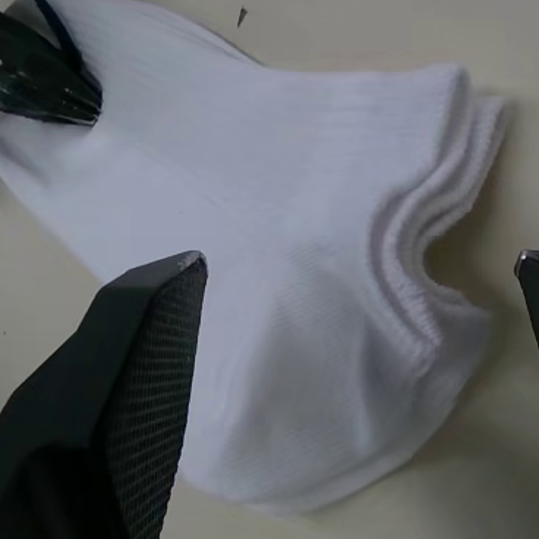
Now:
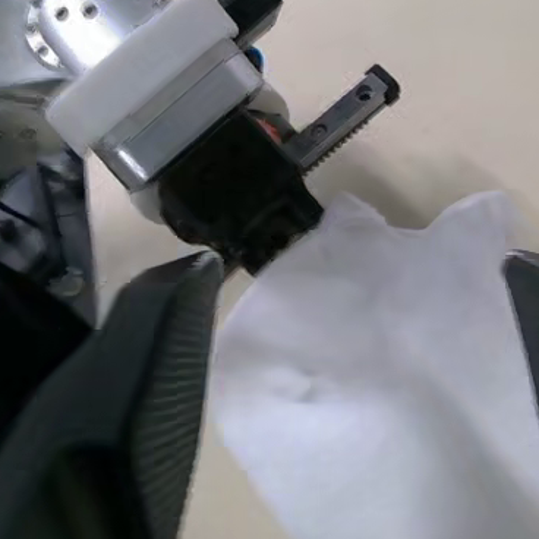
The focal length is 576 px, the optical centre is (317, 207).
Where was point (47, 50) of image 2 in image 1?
out of view
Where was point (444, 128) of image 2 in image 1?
out of view
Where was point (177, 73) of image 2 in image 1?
out of view
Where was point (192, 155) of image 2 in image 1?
out of view
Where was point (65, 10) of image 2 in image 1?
out of view
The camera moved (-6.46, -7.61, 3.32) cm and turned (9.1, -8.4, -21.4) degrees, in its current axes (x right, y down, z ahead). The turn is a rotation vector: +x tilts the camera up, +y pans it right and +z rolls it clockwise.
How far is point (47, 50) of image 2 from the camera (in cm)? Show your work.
In image 1: out of view, so can't triangulate
Estimated depth ≈ 21.9 cm
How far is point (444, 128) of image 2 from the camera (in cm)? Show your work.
In image 1: out of view, so can't triangulate
Estimated depth ≈ 25.4 cm
